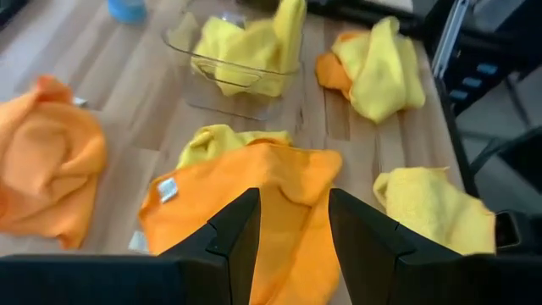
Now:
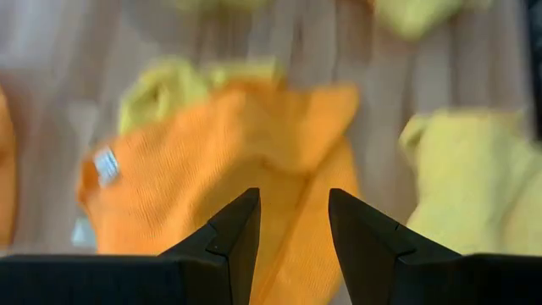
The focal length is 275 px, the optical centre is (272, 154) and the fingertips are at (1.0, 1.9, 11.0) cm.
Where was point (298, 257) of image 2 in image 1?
[304, 265]
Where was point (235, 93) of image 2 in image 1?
[262, 145]
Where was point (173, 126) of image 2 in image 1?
[219, 162]
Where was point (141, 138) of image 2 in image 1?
[196, 169]
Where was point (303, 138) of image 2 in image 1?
[306, 181]
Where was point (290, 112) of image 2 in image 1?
[297, 163]
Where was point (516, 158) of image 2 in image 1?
[449, 197]
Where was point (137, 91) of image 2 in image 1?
[196, 139]
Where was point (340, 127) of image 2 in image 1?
[331, 175]
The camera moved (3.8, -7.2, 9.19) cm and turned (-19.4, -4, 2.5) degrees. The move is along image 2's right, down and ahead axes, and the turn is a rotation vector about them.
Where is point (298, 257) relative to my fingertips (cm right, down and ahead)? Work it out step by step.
Match in image 1: (304, 265)
Lens distortion: small
Without the rotation = (304, 265) rotated by (19.4, 4, -2.5) degrees = (323, 165)
Disparity in y = 165 − 257 = -92 px
Pixels from centre = 165 − 154 = 11 px
Depth = (focal length × move down − pixels from centre × move ahead) / disparity = (275 × (-7.2) − 11 × 9.19) / (-92) = (-1980 − 101.09) / (-92) = -2081.09 / (-92) = 22.6 cm
Right of the camera = (x − centre x) × depth / focal length = (298 − 272) × 22.6 / 275 = 2.1 cm
Down from the camera = (y − centre y) × depth / focal length = (257 − 154) × 22.6 / 275 = 8.5 cm
Offset = (right, down, depth) − fingertips = (2.1, 8.5, 22.6) − (1.0, 1.9, 11.0) = (1.1, 6.6, 11.6) cm
Between the fingers? no
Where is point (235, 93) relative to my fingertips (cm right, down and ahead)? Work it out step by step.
Match in image 1: (262, 145)
Lens distortion: small
Without the rotation = (262, 145) rotated by (19.4, 4, -2.5) degrees = (279, 47)
Disparity in y = 47 − 93 = -46 px
Pixels from centre = 47 − 154 = -107 px
Depth = (focal length × move down − pixels from centre × move ahead) / disparity = (275 × (-7.2) − (-107) × 9.19) / (-46) = (-1980 − (-983.33)) / (-46) = -996.67 / (-46) = 21.7 cm
Right of the camera = (x − centre x) × depth / focal length = (235 − 272) × 21.7 / 275 = -2.9 cm
Down from the camera = (y − centre y) × depth / focal length = (93 − 154) × 21.7 / 275 = -4.8 cm
Offset = (right, down, depth) − fingertips = (-2.9, -4.8, 21.7) − (1.0, 1.9, 11.0) = (-3.9, -6.7, 10.7) cm
Between the fingers? no
